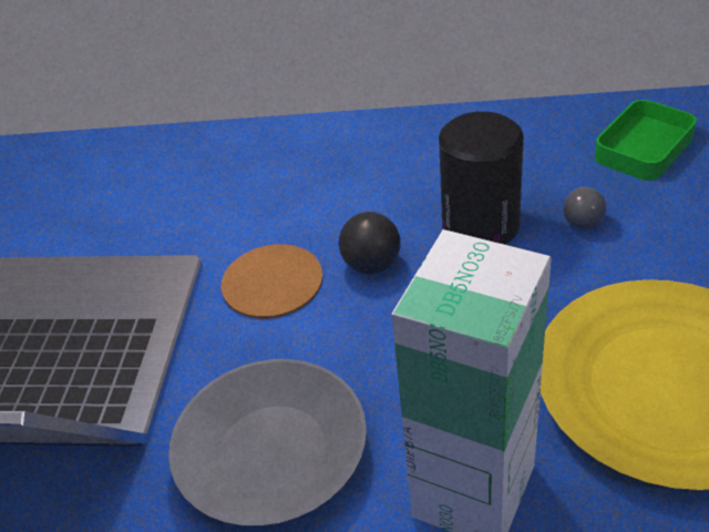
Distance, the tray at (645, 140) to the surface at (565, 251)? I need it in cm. 19.1 centimetres
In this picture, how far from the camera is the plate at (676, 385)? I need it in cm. 66.4 centimetres
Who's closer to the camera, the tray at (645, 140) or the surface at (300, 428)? the surface at (300, 428)
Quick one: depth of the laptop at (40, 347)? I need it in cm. 74.9 centimetres
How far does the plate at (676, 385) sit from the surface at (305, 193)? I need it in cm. 41.2 centimetres
